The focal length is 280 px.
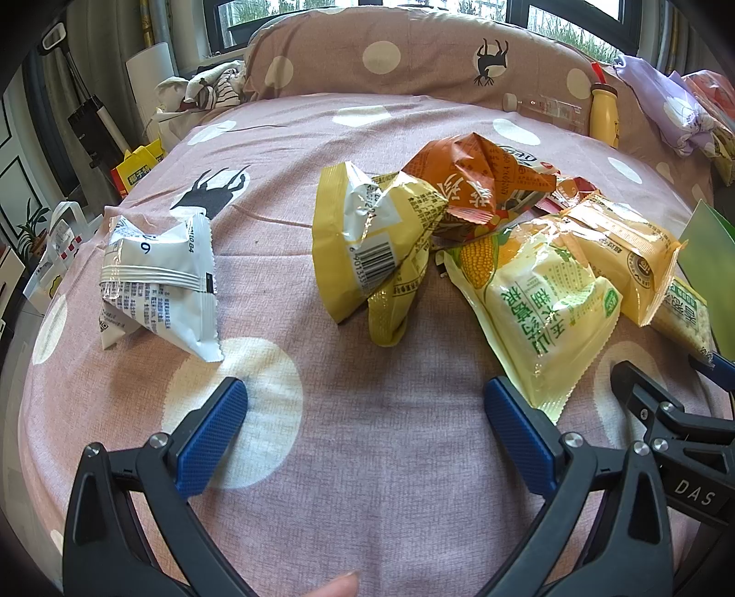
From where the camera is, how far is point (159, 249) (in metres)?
0.095

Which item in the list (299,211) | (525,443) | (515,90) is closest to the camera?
(525,443)

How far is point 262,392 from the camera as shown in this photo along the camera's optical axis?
104 mm

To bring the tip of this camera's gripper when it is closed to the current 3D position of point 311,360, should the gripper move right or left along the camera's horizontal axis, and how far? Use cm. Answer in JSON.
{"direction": "left", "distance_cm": 2.3}

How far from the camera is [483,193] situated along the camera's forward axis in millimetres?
110

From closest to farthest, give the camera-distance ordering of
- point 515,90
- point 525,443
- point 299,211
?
point 525,443 → point 299,211 → point 515,90

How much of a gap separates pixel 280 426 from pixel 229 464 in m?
0.027

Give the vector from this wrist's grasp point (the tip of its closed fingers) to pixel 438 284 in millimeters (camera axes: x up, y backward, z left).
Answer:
(43, -5, -35)

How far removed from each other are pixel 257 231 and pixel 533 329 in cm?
15.9

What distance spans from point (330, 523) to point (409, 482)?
0.103ft

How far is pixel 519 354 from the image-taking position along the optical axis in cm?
10.3

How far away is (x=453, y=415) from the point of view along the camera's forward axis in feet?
0.319

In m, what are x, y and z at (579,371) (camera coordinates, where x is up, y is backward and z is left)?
(-0.032, -0.098, -0.096)

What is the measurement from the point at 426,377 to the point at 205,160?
11.21 inches

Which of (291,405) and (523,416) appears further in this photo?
(291,405)

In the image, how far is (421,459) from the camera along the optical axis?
8.8 centimetres

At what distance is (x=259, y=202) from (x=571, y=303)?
0.626 feet

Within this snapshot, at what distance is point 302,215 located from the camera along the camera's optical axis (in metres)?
0.170

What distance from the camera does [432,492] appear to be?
3.12 inches

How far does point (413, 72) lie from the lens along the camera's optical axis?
373 millimetres

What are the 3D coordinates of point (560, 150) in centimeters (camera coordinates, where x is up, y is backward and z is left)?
(18.9, -25.6, -24.2)

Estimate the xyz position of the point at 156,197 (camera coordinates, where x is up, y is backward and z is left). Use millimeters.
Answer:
(95, -194, 195)

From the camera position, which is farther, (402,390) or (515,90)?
(515,90)

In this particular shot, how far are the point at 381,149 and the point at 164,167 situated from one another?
0.820 feet

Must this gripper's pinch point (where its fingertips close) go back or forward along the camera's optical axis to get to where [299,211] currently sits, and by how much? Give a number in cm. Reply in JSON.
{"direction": "forward", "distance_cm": 4.2}

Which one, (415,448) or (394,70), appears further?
(394,70)

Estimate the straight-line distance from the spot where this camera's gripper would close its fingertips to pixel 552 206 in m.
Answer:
0.166
